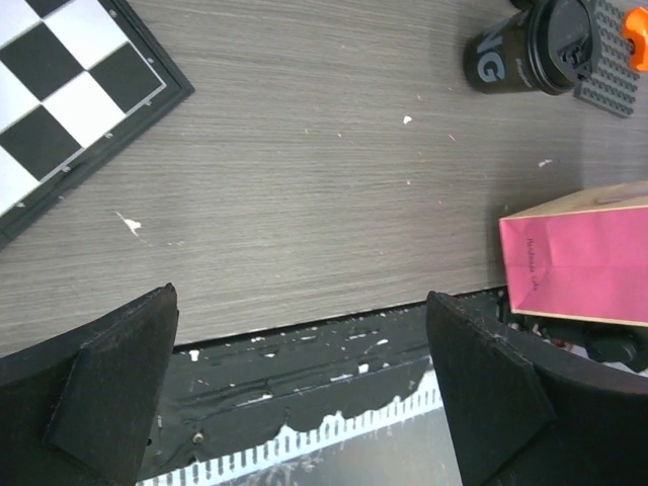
The fingertips would come level with the black cup at <536, 53> after a forward move of 29.3 cm.
Counting only the direction the gripper points, the checkerboard at <25, 83> is ahead of the jaw tips by 16.7 cm.
The lateral move that lines the hand up with the round black lid at <568, 35> is 23.7 cm right.
